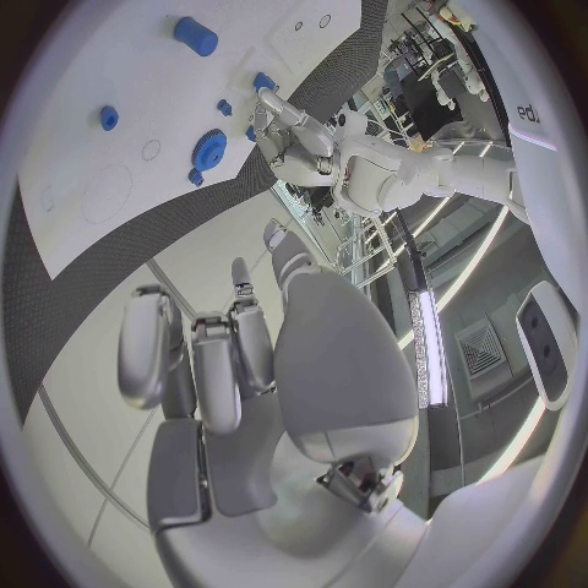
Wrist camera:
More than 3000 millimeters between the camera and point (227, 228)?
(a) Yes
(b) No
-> b
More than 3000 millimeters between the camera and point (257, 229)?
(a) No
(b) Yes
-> a
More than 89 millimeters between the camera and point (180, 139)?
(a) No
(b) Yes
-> b
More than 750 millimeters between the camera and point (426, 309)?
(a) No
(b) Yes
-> a
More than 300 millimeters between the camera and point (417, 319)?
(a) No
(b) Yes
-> b
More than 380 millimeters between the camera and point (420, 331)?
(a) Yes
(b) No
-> a
